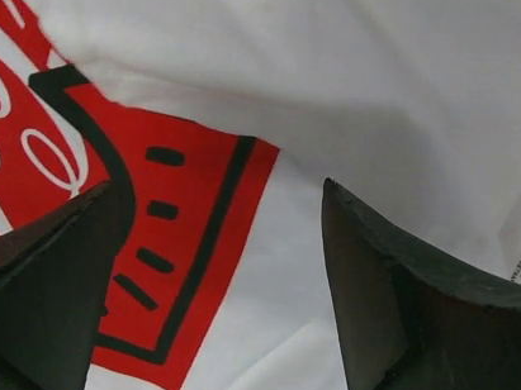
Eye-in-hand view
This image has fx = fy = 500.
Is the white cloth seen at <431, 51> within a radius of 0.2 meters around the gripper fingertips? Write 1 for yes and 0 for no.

1

